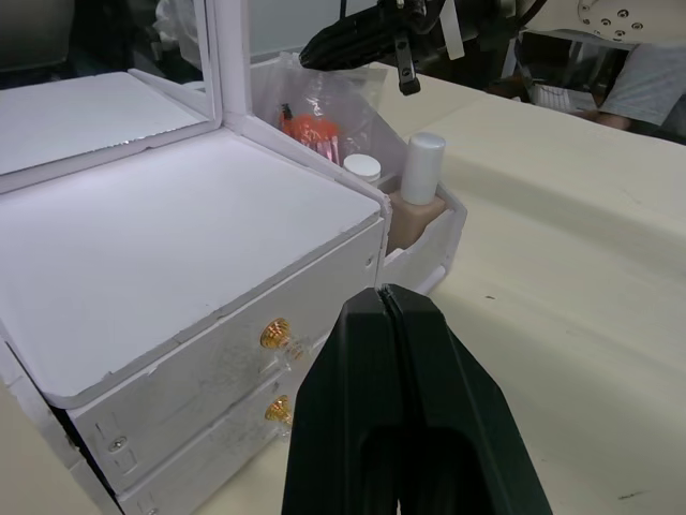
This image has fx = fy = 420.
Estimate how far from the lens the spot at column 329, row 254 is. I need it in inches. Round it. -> Around 7 inches
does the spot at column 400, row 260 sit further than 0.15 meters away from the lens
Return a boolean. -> True
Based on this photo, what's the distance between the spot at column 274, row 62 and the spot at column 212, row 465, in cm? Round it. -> Around 28 centimeters
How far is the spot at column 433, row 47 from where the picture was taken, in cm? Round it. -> Around 28 centimeters
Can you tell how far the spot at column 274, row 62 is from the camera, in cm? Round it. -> Around 33 centimeters
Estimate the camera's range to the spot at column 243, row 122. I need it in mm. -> Around 246 millimeters
